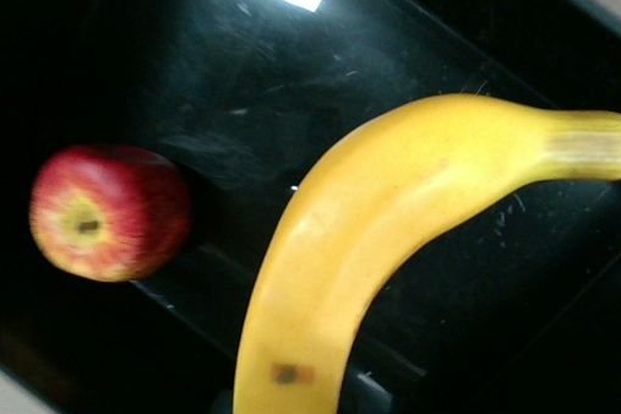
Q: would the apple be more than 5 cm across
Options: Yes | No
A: Yes
